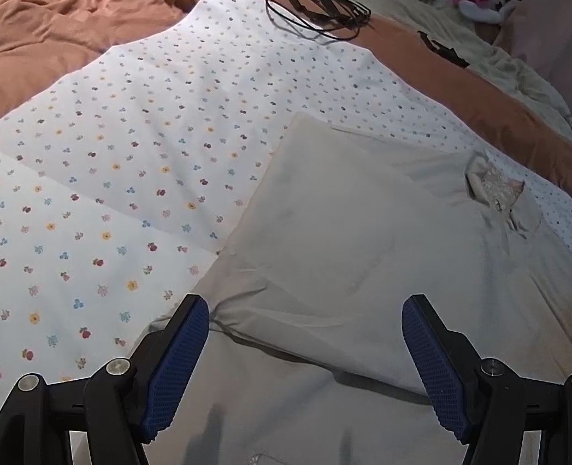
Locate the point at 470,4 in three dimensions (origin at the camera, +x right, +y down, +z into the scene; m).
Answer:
(0.774, -0.958, 1.022)

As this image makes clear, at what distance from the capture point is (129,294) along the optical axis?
0.216 m

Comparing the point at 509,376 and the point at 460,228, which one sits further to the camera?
the point at 460,228

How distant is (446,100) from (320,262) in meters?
0.501

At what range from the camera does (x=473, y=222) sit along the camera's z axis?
0.391 m

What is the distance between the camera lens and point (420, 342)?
10.2 cm

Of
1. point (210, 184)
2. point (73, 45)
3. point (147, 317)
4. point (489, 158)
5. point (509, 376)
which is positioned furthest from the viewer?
point (489, 158)

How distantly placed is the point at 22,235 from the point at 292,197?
0.245 m

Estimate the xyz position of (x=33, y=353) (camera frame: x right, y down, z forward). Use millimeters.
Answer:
(-162, 80, 160)

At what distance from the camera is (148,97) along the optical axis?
356 millimetres

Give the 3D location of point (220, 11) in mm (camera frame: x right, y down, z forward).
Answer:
(-122, -393, 504)

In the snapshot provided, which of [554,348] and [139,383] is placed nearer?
[139,383]

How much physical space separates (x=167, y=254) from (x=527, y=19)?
1553mm

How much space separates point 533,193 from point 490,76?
1.407 feet

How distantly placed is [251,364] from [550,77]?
65.58 inches

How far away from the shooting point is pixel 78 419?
6.8 cm

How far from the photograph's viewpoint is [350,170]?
378 millimetres

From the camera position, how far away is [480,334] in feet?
0.949

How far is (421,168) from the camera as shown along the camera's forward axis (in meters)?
0.429

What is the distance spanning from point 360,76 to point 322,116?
6.50 inches

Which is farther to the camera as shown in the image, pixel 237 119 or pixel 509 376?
pixel 237 119

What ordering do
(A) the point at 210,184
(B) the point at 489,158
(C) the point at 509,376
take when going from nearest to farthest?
(C) the point at 509,376 < (A) the point at 210,184 < (B) the point at 489,158

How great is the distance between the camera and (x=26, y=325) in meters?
0.168
